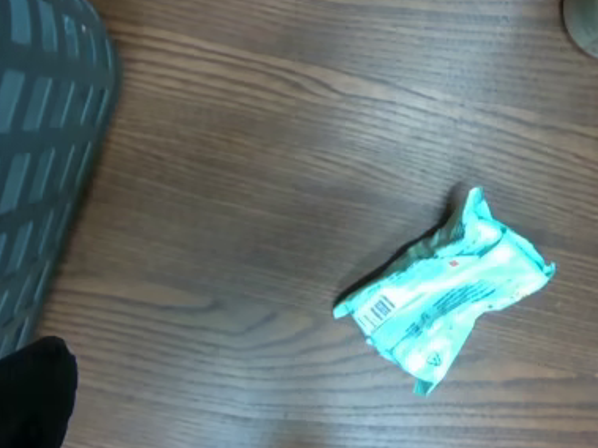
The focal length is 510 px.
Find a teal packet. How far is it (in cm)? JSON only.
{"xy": [466, 272], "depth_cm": 31.2}
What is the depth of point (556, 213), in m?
0.34
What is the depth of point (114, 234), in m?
0.34
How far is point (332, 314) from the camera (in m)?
0.34
